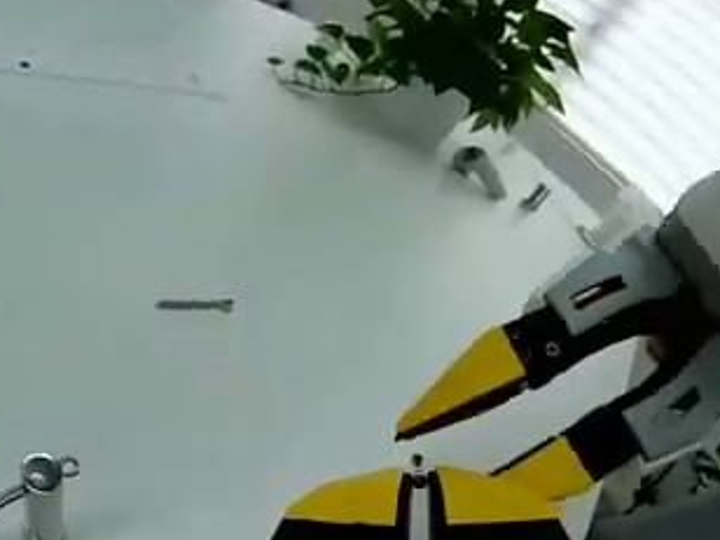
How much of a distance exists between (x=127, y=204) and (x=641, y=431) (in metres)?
0.329

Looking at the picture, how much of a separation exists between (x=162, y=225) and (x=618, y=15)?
2571 mm

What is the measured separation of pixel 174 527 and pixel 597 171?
2386 mm

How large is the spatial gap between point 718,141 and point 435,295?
222.1 centimetres

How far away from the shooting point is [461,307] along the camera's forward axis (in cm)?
49.5

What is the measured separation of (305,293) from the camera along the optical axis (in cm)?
36.8

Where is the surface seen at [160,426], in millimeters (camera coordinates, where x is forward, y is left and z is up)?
(218, 98, -75)

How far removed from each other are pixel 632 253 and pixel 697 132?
238.4cm

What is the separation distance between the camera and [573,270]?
176 millimetres

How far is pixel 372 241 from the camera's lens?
49.0 centimetres

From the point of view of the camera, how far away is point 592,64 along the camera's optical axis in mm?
2153

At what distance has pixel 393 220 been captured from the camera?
0.560 m

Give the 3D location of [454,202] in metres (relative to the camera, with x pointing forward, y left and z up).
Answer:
(0.752, -0.146, 0.105)

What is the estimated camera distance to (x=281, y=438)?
256 mm

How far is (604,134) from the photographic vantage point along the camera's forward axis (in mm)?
2166

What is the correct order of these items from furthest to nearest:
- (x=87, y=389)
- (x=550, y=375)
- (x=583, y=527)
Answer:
(x=583, y=527) > (x=87, y=389) > (x=550, y=375)

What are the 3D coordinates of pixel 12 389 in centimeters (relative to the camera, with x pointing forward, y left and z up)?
(18.0, 15.9, -5.4)

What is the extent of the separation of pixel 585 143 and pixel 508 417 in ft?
7.127

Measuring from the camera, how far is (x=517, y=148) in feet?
5.547

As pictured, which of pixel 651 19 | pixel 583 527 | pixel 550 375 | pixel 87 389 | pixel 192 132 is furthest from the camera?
pixel 651 19

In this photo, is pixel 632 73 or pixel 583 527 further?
pixel 632 73

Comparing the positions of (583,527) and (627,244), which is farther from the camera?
(583,527)

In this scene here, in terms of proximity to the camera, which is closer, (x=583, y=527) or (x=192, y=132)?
(x=583, y=527)
